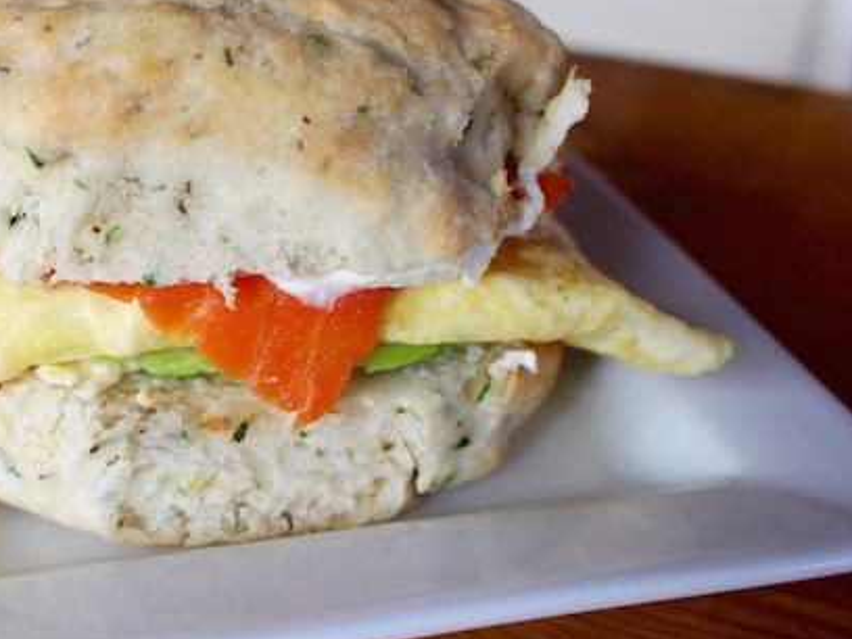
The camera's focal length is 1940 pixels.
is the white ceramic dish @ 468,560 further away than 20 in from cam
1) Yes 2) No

2

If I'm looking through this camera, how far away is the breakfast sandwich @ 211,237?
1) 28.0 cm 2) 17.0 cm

1

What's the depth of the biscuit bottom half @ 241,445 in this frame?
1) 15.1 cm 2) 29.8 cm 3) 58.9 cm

2

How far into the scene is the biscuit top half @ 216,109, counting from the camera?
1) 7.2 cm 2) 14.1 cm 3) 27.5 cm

3

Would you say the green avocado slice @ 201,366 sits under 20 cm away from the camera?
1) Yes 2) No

2

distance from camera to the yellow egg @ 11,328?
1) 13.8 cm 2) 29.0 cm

2

